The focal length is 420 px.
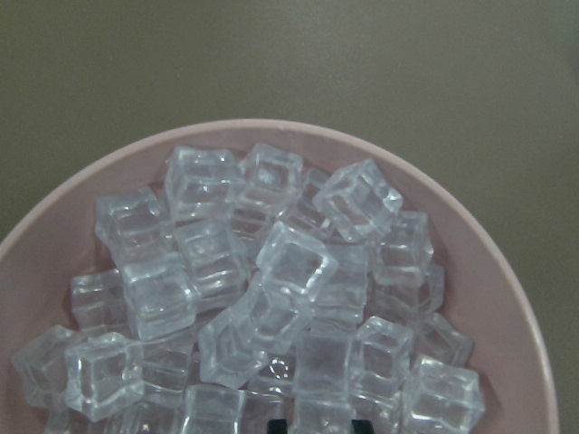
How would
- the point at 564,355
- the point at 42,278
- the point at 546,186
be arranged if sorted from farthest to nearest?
the point at 546,186
the point at 564,355
the point at 42,278

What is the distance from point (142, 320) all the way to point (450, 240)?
0.398ft

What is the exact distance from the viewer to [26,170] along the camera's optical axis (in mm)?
246

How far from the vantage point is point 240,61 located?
0.267 m

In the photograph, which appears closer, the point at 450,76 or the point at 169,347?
the point at 169,347

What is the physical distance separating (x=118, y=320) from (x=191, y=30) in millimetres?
189

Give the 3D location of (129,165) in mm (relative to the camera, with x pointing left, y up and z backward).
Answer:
(59, 20, -154)

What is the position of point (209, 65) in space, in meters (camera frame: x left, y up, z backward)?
(0.051, 0.097, -0.266)

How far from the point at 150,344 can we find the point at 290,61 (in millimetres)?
190

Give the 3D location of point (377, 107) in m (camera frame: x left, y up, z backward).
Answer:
(-0.055, 0.071, -0.266)

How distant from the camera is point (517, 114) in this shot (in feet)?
0.887

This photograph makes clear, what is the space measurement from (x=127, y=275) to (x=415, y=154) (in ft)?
0.603

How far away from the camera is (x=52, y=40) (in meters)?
0.264

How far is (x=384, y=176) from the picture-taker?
6.29 inches

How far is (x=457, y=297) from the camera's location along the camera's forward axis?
17.5 cm

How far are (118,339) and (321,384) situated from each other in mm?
82

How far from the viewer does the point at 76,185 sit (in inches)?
5.81

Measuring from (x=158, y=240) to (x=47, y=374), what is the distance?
0.212ft

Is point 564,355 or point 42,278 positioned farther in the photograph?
point 564,355

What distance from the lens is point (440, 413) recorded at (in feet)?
0.540

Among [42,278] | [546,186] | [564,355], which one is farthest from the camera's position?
[546,186]

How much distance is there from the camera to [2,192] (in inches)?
9.55

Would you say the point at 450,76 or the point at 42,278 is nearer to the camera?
the point at 42,278
